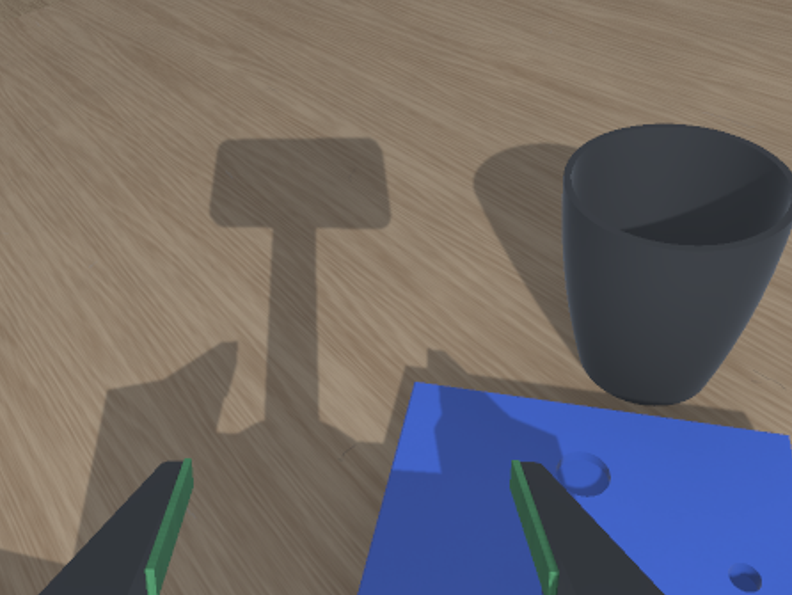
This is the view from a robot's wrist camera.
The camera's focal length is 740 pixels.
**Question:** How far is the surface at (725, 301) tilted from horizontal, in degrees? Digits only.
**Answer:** 86

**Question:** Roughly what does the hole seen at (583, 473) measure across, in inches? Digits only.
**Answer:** 0.5

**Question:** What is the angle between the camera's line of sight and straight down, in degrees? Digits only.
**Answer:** 46

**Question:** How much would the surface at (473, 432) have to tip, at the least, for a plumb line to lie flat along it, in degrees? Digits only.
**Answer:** 90

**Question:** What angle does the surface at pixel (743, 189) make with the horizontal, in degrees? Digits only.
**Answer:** 87

